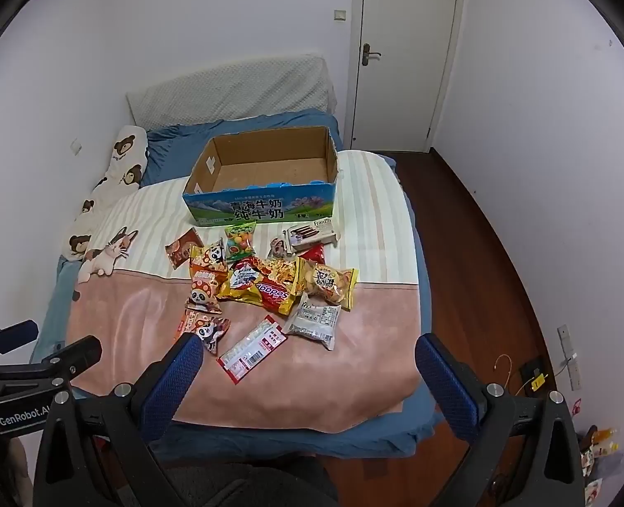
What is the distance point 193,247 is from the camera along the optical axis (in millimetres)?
544

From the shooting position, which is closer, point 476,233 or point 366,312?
point 366,312

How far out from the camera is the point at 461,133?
1791 millimetres

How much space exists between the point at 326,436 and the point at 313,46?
2.121 m

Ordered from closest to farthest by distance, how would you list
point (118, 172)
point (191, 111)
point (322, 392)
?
point (322, 392), point (118, 172), point (191, 111)

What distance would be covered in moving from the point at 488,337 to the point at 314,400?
140.6 cm

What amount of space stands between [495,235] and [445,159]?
35.88 inches

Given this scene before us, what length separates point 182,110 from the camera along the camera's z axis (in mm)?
1532

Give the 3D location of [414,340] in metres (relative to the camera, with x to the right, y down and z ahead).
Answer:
(0.201, 0.169, 0.450)

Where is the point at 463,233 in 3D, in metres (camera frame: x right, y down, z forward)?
(1.189, -0.162, 1.746)

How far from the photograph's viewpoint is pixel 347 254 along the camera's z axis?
21.02 inches

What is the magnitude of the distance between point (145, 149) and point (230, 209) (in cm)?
110.9

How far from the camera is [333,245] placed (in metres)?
0.545

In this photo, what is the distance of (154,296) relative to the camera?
19.10 inches

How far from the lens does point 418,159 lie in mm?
2332

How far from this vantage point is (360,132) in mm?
2131

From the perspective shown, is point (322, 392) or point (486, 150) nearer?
point (322, 392)

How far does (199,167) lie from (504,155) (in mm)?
1930

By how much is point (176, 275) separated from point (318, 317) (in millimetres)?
332

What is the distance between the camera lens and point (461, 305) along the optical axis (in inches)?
54.57

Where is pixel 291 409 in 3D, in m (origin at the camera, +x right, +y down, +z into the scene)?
(-0.037, 0.287, 0.406)

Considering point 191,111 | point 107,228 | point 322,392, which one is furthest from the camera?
point 191,111

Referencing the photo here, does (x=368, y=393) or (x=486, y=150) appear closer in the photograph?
(x=368, y=393)
